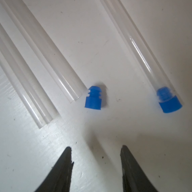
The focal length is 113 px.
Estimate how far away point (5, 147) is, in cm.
12.2
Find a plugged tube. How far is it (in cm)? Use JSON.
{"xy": [139, 42], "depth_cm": 11.9}
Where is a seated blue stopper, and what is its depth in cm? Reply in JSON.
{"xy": [169, 104], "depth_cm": 10.9}
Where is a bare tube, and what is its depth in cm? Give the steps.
Position in the image: (41, 42)
Edges: (31, 48), (48, 35)
Apparent size = sqrt((48 - 31)^2 + (48 - 35)^2) = 21 px
Physical size ≈ 2.3 cm
Depth = focal length * physical size / apparent size = 113 * 2.3 / 21 = 12.4 cm
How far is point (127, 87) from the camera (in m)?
0.118
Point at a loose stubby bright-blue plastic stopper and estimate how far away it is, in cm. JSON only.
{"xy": [93, 99], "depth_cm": 10.9}
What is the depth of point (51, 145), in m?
0.121
